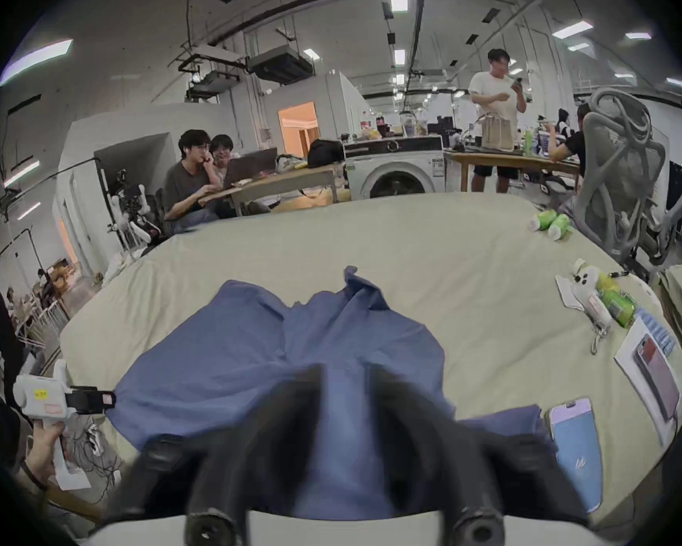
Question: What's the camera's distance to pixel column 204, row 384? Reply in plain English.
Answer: The camera is separated from pixel column 204, row 384 by 10.0 inches.

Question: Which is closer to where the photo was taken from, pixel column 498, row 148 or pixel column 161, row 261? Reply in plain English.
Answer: Between pixel column 498, row 148 and pixel column 161, row 261, the one more in the foreground is pixel column 161, row 261.

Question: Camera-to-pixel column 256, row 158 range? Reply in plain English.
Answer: Pixel column 256, row 158 appears at a camera distance of 54.1 inches.

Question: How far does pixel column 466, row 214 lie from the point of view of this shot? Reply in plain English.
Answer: The camera is separated from pixel column 466, row 214 by 25.3 inches.

